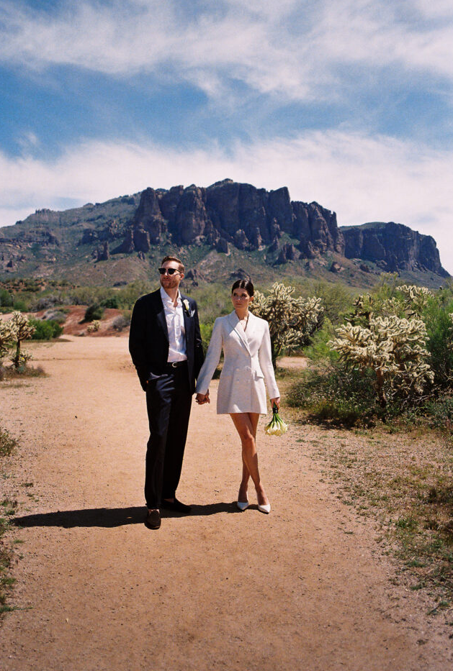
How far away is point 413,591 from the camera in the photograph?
10.6ft

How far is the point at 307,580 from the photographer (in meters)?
3.41

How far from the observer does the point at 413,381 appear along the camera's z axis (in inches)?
318

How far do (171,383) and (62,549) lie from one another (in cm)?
156

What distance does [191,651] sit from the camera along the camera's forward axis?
8.84 ft

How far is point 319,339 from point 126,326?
793 inches

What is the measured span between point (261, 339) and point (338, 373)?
16.1 feet

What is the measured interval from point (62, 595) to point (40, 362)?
1287cm

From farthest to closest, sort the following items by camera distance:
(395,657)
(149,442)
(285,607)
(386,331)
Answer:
(386,331), (149,442), (285,607), (395,657)

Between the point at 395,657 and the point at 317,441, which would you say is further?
the point at 317,441

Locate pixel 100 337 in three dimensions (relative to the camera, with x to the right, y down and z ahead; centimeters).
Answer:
(-698, 13, 2673)

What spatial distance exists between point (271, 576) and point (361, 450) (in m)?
3.31

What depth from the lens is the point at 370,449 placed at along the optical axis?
642cm

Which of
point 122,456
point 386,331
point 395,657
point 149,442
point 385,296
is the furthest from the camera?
point 385,296

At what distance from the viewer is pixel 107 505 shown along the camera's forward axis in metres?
4.62

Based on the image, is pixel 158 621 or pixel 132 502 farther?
pixel 132 502

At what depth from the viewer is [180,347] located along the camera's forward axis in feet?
14.2

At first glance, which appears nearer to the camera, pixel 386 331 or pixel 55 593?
pixel 55 593

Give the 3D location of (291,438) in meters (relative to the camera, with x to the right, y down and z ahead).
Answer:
(0.97, 1.54, 7.18)

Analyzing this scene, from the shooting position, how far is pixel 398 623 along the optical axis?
9.58 ft

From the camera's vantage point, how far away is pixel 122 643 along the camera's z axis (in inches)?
108

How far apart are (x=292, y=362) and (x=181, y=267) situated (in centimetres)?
1209

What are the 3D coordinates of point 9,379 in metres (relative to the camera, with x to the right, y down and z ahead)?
(-5.34, 1.09, 11.88)
